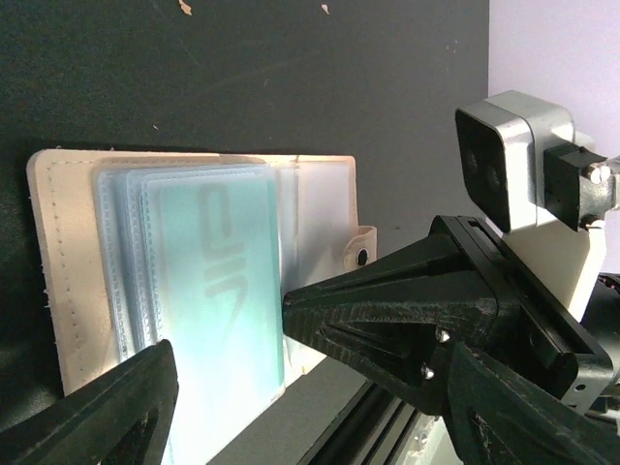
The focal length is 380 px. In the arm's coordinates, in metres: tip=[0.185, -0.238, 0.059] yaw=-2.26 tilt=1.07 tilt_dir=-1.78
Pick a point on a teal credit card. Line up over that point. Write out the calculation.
Teal credit card: pixel (209, 223)
Spot straight below the gripper: (194, 337)
Offset right in the image ≈ 0.005 m
Offset up in the image ≈ 0.036 m
Image right, in the arm's axes = (cos(yaw), sin(yaw)) = (cos(-2.26), sin(-2.26)) = (-0.636, -0.772)
Image up, in the arm's axes = (-sin(yaw), cos(yaw)) = (0.772, -0.636)
Move = offset right × image right + offset up × image up = 0.005 × (-0.636, -0.772) + 0.036 × (0.772, -0.636) = (0.025, -0.027) m
Target = tip + move = (0.185, -0.238) + (0.025, -0.027) = (0.210, -0.265) m
Distance to move = √(0.025² + (-0.027)²) = 0.037 m
Lined up to begin with (within 0.02 m)? 0.037 ≥ 0.02, so no
